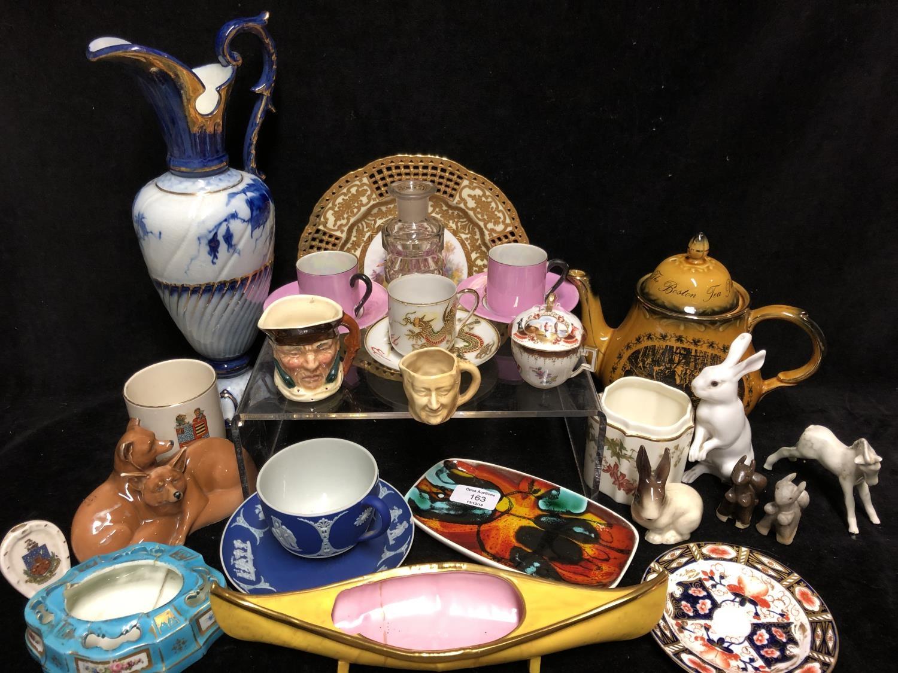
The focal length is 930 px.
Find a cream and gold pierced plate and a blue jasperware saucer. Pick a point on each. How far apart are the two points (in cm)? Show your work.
Cream and gold pierced plate: pixel (451, 204), depth ≈ 86.1 cm
Blue jasperware saucer: pixel (302, 572), depth ≈ 68.7 cm
Offset across the image ≈ 31.6 cm
Depth offset = 86.1 - 68.7 = 17.4 cm
Total distance = sqrt(offset across the image^2 + depth offset^2) = sqrt(31.6^2 + 17.4^2) = 36.1 cm
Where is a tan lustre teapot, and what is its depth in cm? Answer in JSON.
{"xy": [688, 325], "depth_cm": 79.4}
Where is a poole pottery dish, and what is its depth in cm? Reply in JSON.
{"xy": [522, 523], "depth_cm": 74.6}
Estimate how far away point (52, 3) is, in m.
0.790
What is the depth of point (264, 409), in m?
0.721
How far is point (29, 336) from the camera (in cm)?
93.2
